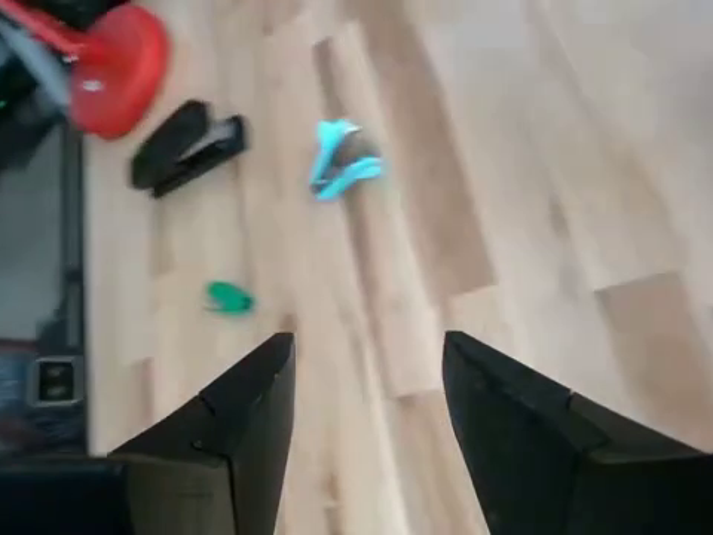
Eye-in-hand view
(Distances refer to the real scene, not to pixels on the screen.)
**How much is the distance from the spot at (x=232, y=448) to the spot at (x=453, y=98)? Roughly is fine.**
roughly 30 cm

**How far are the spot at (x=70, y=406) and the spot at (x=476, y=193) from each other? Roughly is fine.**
roughly 42 cm

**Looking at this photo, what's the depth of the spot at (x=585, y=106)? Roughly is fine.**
roughly 28 cm

